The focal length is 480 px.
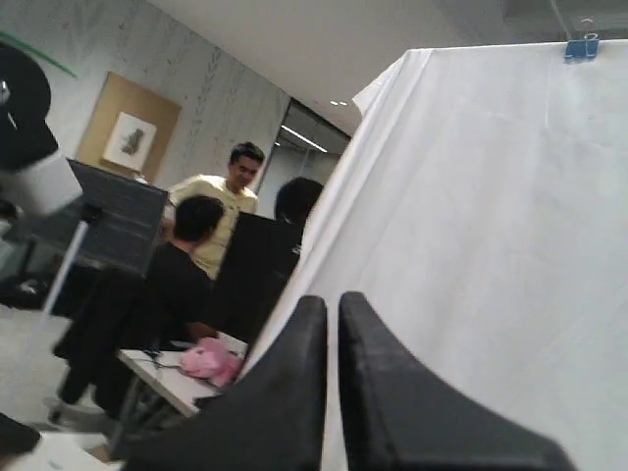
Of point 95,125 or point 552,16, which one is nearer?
point 552,16

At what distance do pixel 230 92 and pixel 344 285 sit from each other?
3.614 metres

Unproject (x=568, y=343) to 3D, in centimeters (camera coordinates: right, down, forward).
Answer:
(36.8, 18.5, 70.3)

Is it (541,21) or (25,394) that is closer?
(25,394)

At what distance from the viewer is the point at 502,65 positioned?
905 mm

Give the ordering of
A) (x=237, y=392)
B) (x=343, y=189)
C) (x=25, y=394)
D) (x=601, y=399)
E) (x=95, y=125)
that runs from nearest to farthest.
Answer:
1. (x=237, y=392)
2. (x=601, y=399)
3. (x=343, y=189)
4. (x=25, y=394)
5. (x=95, y=125)

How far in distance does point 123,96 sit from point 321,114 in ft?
6.017

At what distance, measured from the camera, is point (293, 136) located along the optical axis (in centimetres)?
446.5

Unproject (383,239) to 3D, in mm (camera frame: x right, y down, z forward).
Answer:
(123, 43, 850)

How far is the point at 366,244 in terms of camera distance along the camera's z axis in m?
0.848

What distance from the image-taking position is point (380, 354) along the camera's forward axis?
0.085 meters

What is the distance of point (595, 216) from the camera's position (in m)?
0.731

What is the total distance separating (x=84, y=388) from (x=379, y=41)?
111.92 inches

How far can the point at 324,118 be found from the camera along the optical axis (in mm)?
4729

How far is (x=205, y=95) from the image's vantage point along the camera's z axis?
13.295 feet

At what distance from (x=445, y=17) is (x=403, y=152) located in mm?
2579

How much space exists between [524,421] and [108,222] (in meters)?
1.168

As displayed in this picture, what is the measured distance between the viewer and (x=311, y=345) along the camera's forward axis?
0.088 metres

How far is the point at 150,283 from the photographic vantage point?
177.6cm

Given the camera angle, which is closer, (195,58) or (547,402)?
(547,402)

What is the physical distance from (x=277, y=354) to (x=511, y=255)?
0.748 meters

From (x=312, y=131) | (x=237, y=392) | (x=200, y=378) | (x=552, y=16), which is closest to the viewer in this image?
(x=237, y=392)

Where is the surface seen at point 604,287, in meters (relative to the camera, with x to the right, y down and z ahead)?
(0.420, 0.105, 0.702)
